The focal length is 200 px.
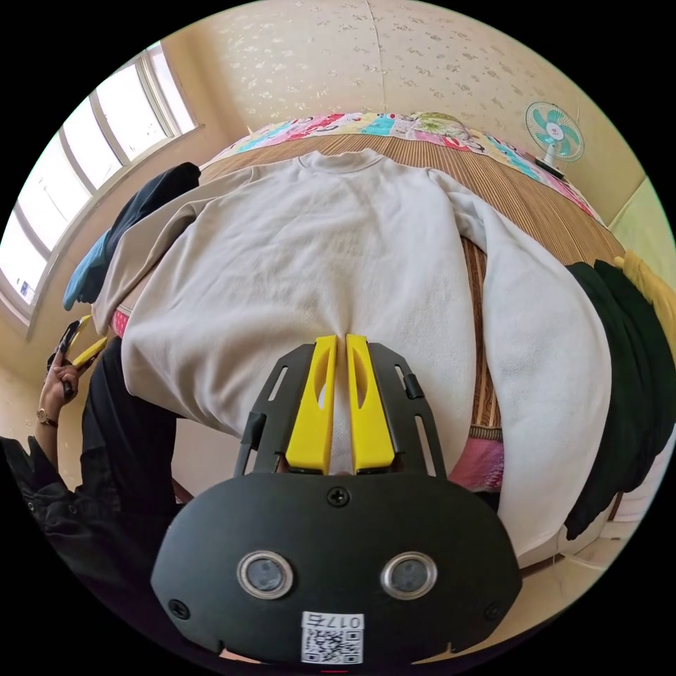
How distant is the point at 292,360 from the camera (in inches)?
4.03

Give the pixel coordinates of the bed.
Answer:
(535,204)

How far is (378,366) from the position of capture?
0.324ft

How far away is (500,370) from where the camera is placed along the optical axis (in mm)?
131

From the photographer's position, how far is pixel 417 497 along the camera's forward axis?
43mm

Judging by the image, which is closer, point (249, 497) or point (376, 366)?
point (249, 497)

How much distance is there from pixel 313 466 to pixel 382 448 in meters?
0.025

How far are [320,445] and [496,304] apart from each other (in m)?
0.187

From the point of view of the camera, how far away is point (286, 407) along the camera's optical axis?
7.7 cm

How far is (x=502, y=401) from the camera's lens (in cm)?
12.5

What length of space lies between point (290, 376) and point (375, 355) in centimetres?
4.7

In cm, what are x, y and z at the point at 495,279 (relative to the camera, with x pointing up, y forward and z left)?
(6.4, 15.0, -15.2)

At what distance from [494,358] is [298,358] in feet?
0.522

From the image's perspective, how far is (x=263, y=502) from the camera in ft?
0.137

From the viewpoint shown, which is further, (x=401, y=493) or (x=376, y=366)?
(x=376, y=366)

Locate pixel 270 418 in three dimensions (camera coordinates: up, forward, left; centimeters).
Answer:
(-2.9, 7.3, 2.8)

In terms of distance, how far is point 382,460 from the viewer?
60 mm
